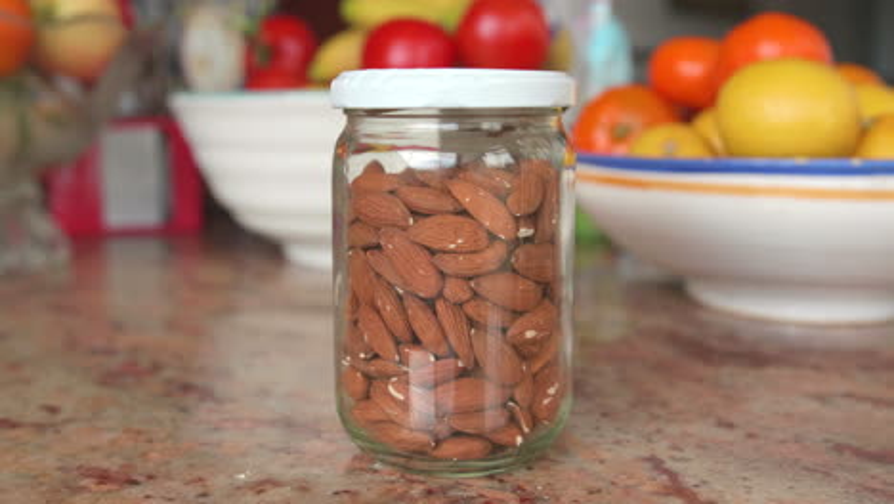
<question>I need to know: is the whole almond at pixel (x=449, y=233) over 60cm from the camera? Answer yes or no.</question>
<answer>No</answer>
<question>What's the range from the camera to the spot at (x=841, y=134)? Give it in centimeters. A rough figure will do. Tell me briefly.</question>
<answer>It's about 59cm away.</answer>
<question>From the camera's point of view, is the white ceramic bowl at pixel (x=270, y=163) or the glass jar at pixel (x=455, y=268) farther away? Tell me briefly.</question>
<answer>The white ceramic bowl is more distant.</answer>
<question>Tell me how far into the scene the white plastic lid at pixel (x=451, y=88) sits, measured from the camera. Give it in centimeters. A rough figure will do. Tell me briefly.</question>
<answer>It's 40cm away.</answer>
